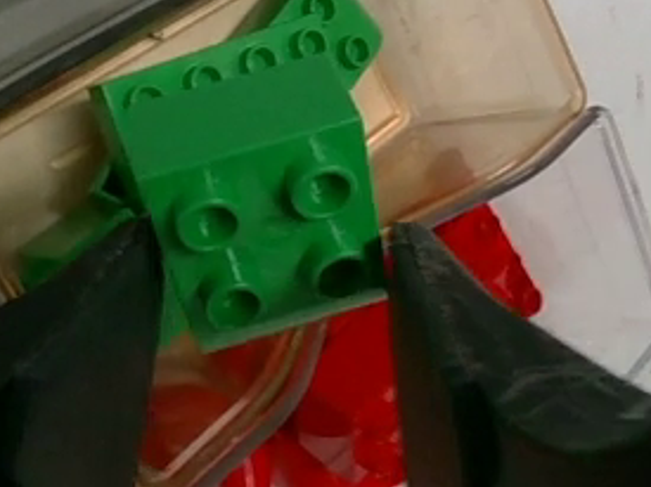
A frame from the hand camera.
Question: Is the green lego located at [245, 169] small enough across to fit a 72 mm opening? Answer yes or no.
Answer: Yes

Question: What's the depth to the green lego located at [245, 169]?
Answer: 14.0 cm

